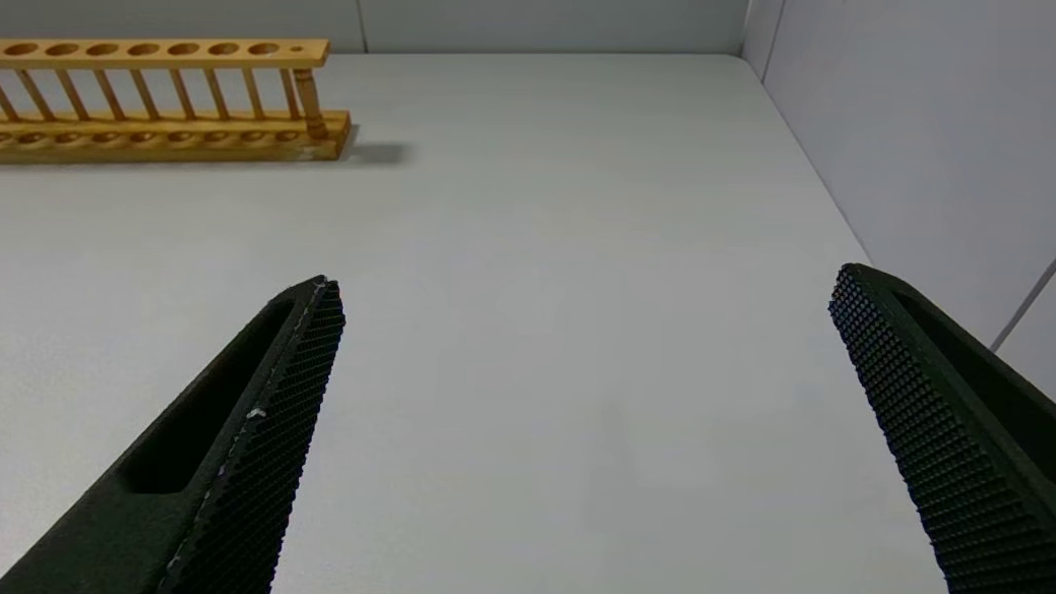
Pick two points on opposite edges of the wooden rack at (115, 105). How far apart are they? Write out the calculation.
Physical span ≈ 9.2 cm
Edges: (115, 41), (115, 161)
Apparent span = 161 - 41 = 120 px
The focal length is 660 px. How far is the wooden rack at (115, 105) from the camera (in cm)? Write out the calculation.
Distance from the camera = focal length * physical span / apparent span = 660 * 9.2 / 120 = 50.6 cm
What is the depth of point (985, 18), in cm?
38.4
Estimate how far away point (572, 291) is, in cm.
43.8
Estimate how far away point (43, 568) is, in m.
0.061
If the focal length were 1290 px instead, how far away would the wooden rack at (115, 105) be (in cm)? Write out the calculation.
Distance from the camera = focal length * physical span / apparent span = 1290 * 9.2 / 120 = 98.9 cm
